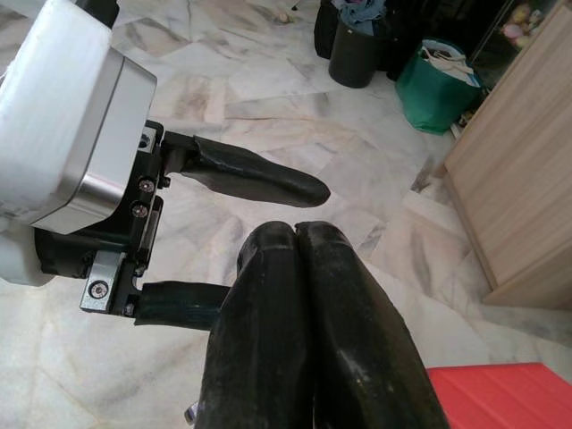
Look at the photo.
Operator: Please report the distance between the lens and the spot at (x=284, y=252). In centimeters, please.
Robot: The depth is 7.4 cm.
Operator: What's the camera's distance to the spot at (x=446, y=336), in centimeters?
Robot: Estimated at 102.7 cm.
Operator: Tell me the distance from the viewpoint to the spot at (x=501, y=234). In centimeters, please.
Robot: Looks like 107.2 cm.
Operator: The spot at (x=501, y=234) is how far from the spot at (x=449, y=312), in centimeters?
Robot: 28.0 cm or so.
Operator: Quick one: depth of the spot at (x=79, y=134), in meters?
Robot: The depth is 0.079 m.
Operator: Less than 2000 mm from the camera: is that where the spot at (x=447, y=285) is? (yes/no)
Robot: Yes
